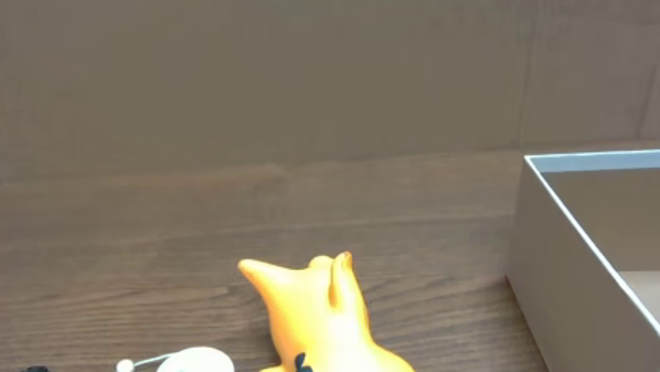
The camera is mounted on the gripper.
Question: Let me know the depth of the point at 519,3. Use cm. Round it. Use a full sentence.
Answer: Looking through the camera, the point at 519,3 is about 54 cm away.

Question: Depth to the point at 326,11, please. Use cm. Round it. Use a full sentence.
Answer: The point at 326,11 appears at a camera distance of 54 cm.

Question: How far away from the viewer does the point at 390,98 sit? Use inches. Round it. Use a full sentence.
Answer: The depth of the point at 390,98 is 23 in.

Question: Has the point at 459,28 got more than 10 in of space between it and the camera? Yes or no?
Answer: yes

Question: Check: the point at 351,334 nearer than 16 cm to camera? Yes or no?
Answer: no

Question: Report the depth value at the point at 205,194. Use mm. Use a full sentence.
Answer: The estimated depth of the point at 205,194 from the camera is 555 mm.

